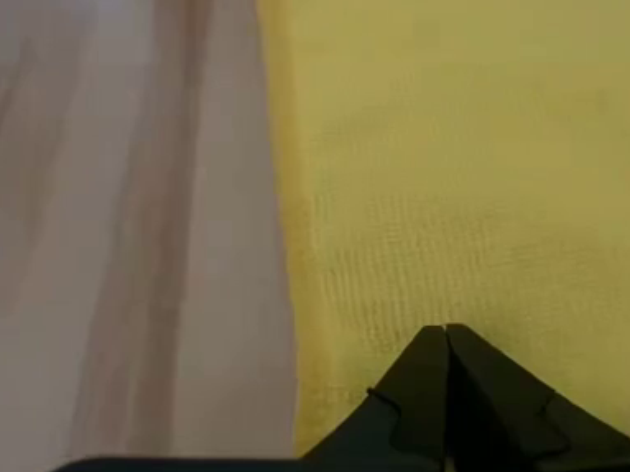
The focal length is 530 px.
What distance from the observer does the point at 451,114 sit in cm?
13.8

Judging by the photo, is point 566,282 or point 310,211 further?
point 310,211

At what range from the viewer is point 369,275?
0.398ft

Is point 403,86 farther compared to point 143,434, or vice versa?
point 403,86

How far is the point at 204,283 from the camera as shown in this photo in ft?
0.443

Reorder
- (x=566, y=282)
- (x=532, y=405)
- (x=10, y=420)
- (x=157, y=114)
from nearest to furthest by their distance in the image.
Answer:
(x=532, y=405) < (x=566, y=282) < (x=10, y=420) < (x=157, y=114)

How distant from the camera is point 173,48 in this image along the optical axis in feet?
0.597

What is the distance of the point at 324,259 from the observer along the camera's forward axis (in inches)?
4.97

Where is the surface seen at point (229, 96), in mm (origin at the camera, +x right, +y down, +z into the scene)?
(-24, -41, 164)

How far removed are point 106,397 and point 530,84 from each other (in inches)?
5.10

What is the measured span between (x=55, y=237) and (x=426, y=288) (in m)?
0.103

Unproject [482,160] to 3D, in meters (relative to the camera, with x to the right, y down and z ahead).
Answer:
(0.042, -0.019, 0.129)

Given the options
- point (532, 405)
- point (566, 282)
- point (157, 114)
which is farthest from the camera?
point (157, 114)

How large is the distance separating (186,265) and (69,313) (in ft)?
0.104

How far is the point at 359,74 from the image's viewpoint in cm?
15.2

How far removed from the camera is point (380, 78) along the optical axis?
14.9cm

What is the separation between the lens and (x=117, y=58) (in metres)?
0.187

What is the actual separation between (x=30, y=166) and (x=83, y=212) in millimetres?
29

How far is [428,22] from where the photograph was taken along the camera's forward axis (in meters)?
0.155

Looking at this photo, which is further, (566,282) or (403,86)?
(403,86)

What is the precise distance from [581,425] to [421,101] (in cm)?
10.1

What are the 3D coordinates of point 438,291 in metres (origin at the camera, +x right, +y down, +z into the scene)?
(0.027, 0.012, 0.115)

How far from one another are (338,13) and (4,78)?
117 mm
